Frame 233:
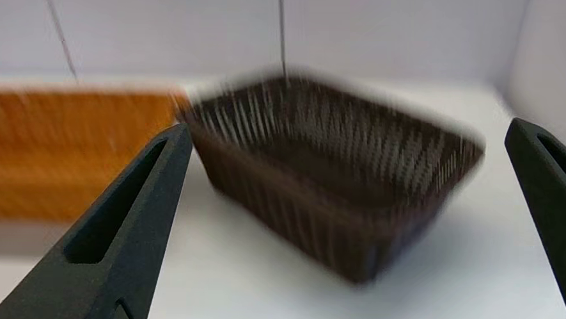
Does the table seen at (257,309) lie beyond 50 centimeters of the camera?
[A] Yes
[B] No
B

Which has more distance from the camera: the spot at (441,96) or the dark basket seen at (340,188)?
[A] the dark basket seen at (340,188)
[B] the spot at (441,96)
B

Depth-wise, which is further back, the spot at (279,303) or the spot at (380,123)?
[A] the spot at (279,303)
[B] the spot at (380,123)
B

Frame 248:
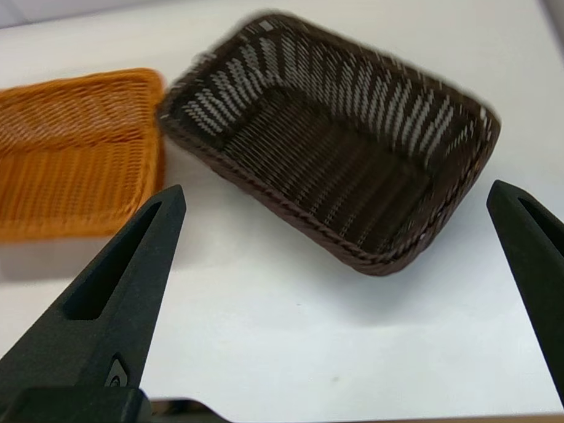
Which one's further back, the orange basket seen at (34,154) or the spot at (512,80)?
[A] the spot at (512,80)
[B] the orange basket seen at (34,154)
B

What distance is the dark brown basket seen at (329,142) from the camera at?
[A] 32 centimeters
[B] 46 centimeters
B

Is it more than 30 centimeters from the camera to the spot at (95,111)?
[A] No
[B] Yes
B

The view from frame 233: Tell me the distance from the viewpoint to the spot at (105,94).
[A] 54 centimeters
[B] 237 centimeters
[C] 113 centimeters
A

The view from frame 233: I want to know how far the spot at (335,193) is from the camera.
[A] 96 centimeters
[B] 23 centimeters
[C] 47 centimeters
C

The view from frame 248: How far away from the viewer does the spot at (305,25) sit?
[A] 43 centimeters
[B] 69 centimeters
A

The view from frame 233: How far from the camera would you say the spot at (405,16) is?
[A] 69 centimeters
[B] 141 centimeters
A

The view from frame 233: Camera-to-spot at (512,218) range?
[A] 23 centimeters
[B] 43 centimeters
B

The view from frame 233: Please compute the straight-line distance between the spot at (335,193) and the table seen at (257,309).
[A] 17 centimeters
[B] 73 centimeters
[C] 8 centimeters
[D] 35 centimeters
A

